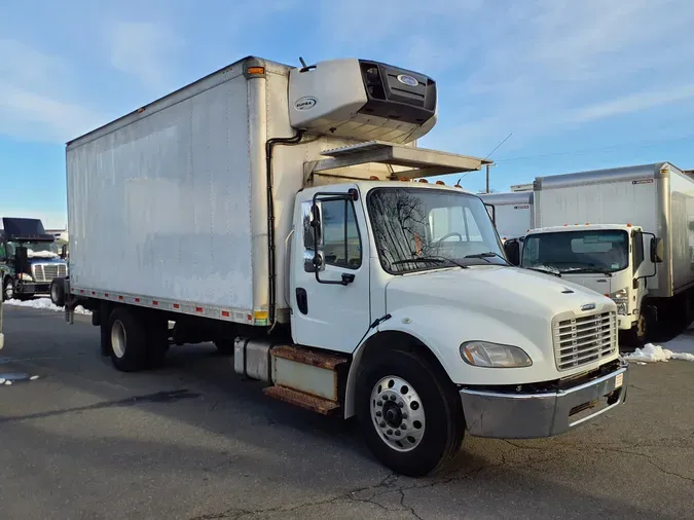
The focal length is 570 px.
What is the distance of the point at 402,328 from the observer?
177 inches

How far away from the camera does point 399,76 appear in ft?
19.7

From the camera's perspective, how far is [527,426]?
3984mm

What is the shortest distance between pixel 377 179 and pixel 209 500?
342cm

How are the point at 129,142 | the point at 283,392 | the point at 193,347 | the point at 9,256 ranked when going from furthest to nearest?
the point at 9,256, the point at 193,347, the point at 129,142, the point at 283,392

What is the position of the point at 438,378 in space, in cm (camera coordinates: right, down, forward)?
(69, 89, 429)

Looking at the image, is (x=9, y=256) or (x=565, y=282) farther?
(x=9, y=256)

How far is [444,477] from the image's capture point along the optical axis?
14.8 feet

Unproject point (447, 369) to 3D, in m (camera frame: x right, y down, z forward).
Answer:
(0.74, 0.80, 4.16)

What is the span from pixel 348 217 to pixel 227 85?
2227 mm

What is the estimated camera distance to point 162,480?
4566 mm

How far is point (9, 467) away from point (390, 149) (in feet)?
14.1

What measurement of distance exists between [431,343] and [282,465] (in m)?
1.74

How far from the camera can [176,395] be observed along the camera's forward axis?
7.37 meters

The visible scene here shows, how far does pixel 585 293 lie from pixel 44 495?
179 inches

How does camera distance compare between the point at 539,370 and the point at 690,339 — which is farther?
the point at 690,339

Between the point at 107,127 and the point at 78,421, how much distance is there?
4.61 m

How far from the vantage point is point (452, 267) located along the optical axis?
16.4 feet

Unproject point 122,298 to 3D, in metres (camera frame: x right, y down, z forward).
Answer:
(-3.35, 0.58, 8.51)

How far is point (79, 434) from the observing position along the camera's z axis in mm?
5770

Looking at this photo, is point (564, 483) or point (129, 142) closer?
point (564, 483)

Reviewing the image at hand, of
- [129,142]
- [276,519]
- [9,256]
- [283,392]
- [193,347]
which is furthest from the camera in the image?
[9,256]

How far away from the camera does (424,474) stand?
4.43 metres
